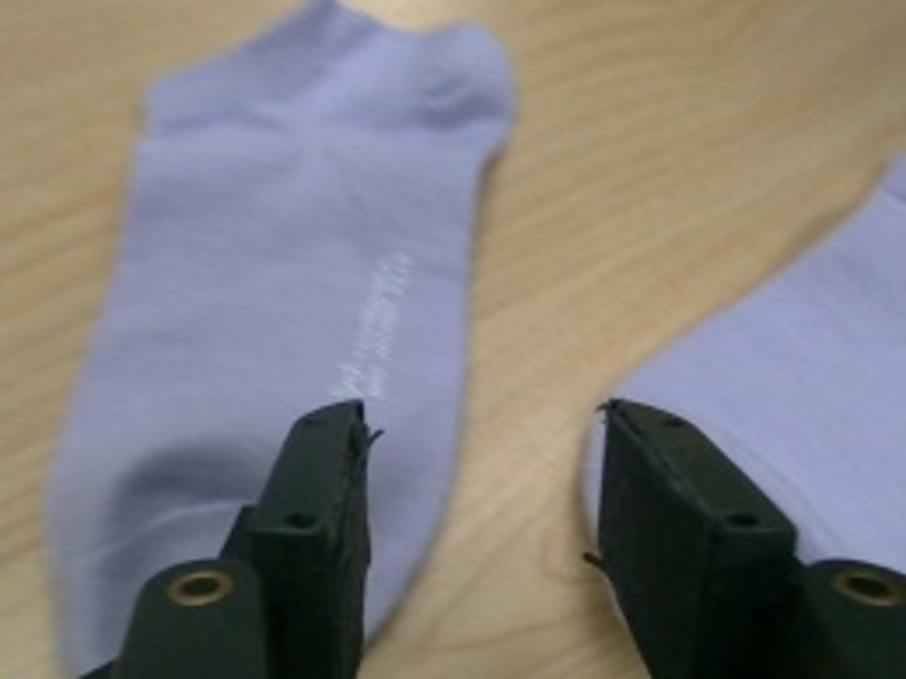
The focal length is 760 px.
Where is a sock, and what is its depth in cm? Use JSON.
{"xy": [285, 306], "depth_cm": 17.2}
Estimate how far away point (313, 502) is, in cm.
7.8
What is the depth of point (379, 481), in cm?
15.2
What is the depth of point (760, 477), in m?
0.162
